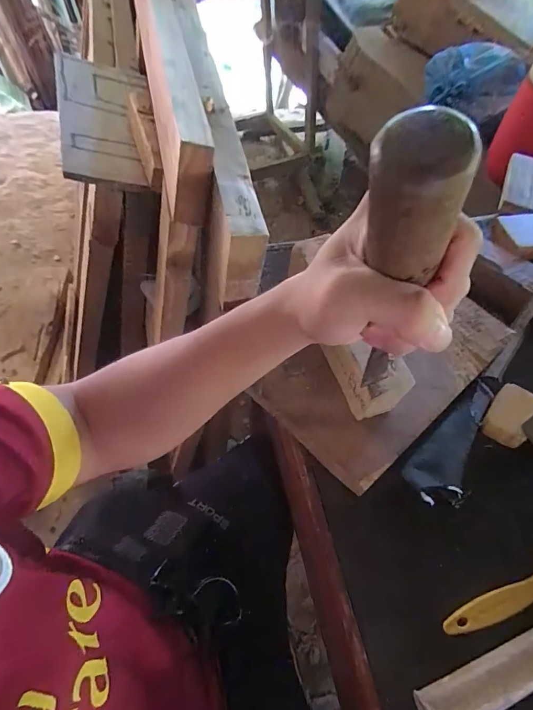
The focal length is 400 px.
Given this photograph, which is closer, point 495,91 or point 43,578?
point 43,578

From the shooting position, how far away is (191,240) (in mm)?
507

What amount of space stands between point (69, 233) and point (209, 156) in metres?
1.427

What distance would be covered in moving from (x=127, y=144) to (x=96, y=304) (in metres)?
0.281

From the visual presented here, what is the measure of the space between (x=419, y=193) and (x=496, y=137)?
1.021 meters

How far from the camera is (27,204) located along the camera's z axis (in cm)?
172.9

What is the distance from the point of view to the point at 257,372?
0.282 m

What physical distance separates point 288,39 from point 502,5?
733 millimetres

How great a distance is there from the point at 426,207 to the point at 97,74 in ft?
2.725

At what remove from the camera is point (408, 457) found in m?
0.358

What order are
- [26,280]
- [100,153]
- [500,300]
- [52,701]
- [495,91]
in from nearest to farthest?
[52,701] → [500,300] → [100,153] → [495,91] → [26,280]

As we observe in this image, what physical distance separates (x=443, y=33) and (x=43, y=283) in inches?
57.11

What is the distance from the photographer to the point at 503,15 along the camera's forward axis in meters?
1.110

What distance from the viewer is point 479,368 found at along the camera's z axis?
0.412 meters

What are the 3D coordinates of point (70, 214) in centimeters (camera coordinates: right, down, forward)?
(-76.7, -54.1, 172.7)

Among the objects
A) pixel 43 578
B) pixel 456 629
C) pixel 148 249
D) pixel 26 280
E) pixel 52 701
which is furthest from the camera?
pixel 26 280

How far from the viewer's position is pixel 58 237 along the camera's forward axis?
162.6 cm

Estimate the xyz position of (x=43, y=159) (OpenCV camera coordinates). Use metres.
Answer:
(-0.991, -0.859, 1.994)

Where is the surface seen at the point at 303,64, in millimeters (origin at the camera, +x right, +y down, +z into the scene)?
(147, -1084, 1649)

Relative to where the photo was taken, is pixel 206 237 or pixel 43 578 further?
pixel 206 237

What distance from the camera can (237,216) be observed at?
411 mm

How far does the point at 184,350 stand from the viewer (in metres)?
0.280

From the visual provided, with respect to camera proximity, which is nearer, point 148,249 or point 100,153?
point 100,153
